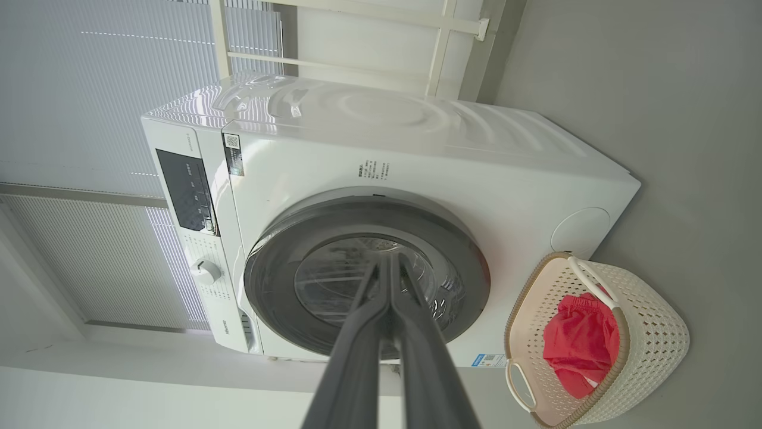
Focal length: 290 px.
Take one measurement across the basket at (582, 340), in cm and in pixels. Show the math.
Physical span ≈ 31.5 cm
Edge pixels: (521, 406), (641, 280)
Apparent span = √((641 - 521)² + (406 - 280)²) = 174 px
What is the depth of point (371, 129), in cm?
51.8
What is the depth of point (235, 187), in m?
0.50
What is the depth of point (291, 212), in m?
0.48
